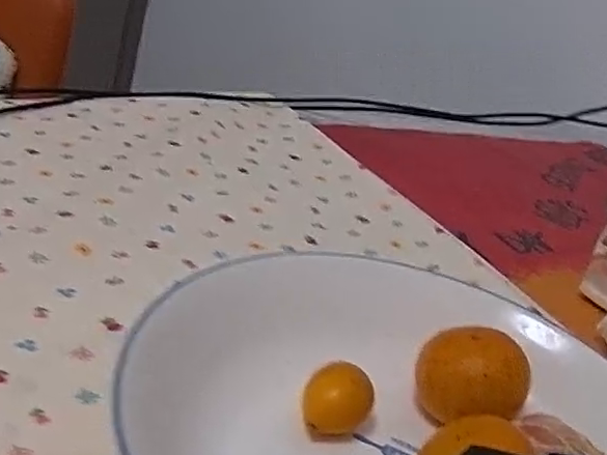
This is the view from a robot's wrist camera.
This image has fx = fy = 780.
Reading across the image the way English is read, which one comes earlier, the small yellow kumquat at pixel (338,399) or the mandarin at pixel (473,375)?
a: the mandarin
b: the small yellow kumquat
b

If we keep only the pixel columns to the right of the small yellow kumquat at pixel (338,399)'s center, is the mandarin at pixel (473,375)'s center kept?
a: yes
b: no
a

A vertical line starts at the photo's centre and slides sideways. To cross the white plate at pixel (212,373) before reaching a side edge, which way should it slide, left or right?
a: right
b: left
b

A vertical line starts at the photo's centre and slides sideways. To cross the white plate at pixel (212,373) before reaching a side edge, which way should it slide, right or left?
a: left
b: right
a

